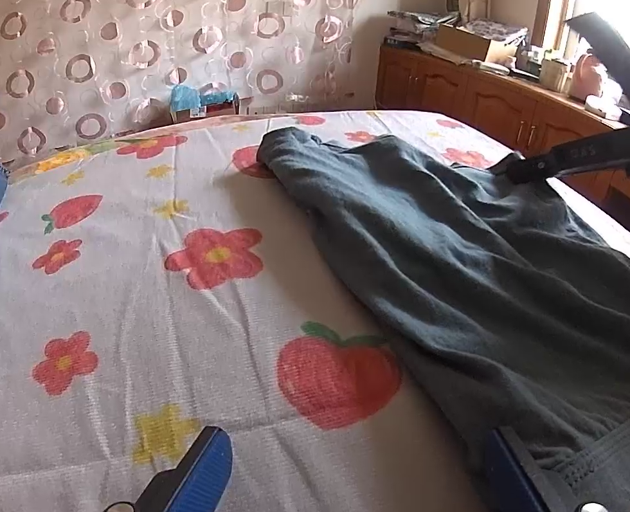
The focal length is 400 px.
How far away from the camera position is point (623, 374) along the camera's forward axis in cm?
13.9

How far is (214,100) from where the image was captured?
69.16 inches

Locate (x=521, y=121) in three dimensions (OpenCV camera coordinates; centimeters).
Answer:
(75.0, -54.7, 131.0)

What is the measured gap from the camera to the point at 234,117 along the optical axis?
4.469ft

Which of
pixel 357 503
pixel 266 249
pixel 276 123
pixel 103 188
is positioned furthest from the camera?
pixel 276 123

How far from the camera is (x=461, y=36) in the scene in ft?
5.033

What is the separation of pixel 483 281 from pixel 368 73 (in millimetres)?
2150

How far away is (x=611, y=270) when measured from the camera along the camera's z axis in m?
0.182

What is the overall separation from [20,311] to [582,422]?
273mm

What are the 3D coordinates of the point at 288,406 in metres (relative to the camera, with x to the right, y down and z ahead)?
(-0.010, 0.054, 0.137)

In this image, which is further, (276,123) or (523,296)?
(276,123)

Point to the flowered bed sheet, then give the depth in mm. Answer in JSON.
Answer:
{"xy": [109, 287], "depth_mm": 189}

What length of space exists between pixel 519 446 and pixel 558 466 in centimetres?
4.0

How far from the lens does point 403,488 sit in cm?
11.0

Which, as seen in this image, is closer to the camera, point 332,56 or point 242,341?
point 242,341

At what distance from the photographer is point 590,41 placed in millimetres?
149

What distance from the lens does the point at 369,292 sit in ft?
0.593

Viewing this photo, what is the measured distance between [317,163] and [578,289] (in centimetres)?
18.2
